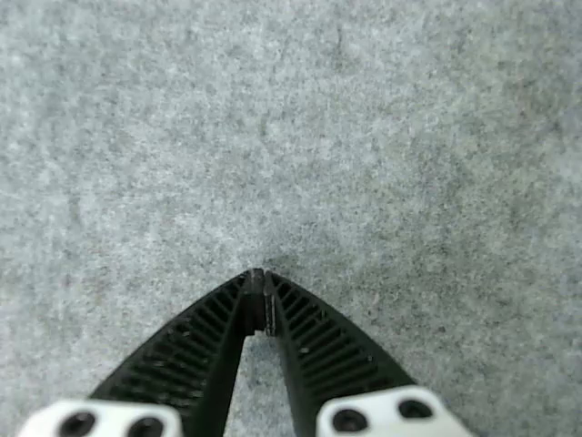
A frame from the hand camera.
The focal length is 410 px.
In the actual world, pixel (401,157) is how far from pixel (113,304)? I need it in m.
0.121 meters
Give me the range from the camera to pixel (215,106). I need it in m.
0.155 meters
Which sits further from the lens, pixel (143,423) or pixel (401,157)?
Pixel (401,157)
